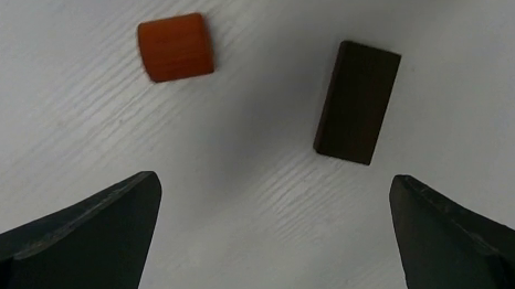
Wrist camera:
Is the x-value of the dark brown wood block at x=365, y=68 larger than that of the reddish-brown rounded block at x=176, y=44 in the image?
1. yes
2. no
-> 1
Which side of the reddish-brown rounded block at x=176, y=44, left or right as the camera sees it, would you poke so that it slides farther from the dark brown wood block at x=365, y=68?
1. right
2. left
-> 1
